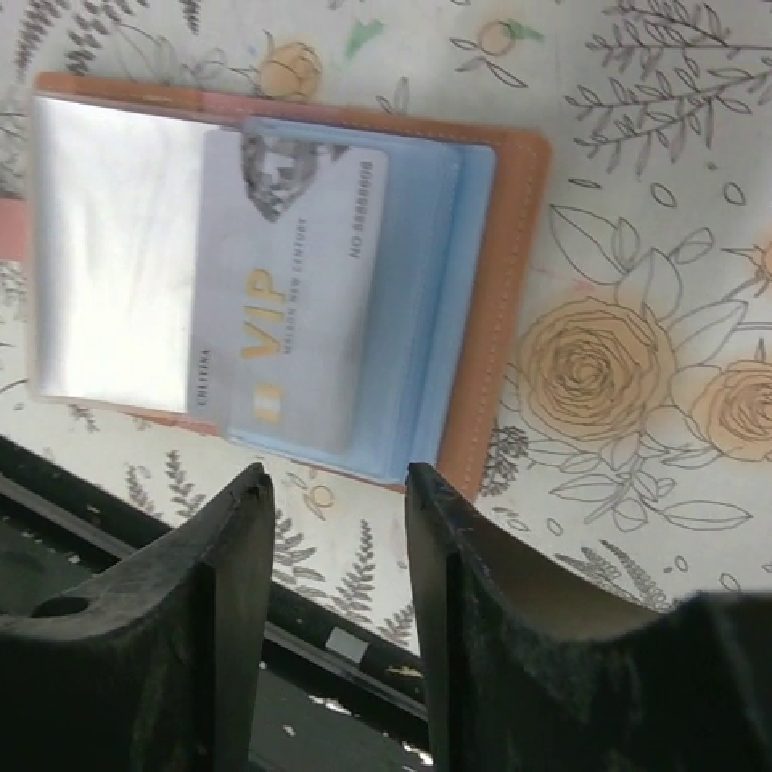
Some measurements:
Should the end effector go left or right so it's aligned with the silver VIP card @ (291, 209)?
From what I can see, left.
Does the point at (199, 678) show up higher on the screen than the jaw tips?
No.
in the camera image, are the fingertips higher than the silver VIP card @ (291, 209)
No.
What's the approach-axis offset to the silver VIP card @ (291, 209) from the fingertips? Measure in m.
Roughly 0.082m ahead of the tips.
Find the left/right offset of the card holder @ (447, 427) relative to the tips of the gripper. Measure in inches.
1.2in to the right, more or less.
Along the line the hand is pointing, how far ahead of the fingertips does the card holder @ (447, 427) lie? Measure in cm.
Roughly 3.5cm.
